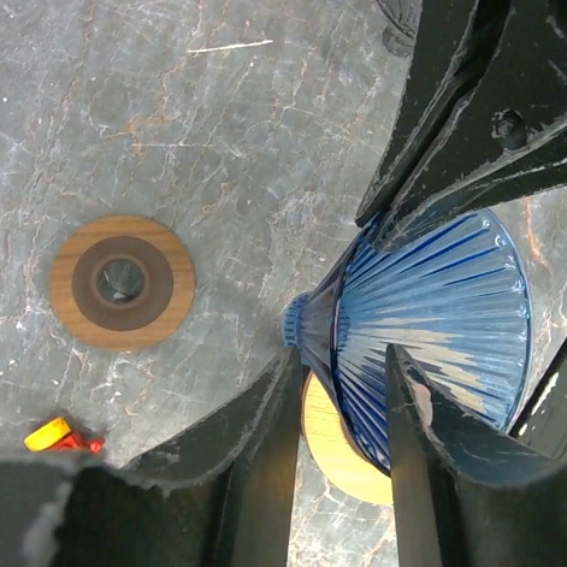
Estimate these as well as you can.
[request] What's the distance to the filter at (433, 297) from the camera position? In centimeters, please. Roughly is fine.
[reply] The filter at (433, 297) sits about 19 centimeters away.
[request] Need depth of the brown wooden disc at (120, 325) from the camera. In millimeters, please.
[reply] That's 373 millimeters.
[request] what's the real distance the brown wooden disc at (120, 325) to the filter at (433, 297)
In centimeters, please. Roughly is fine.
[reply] That's roughly 27 centimeters.
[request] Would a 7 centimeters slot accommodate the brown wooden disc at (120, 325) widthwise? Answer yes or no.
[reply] No.
